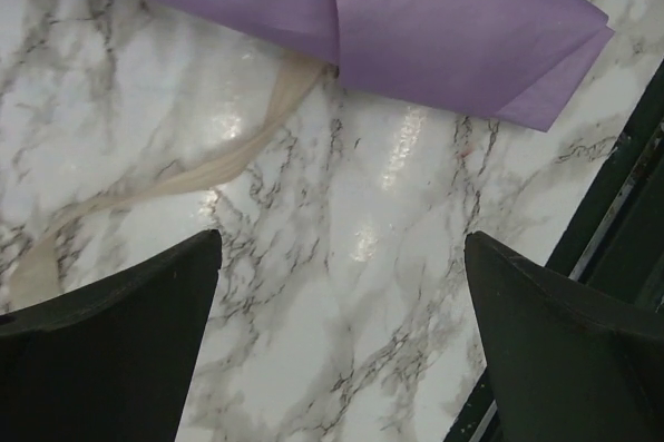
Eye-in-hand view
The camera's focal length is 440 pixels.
Is the cream ribbon near (36, 276) closer to the image's right edge than to its left edge?
=> no
Was the camera aimed too far right to have the cream ribbon near (36, 276) centred?
=> yes
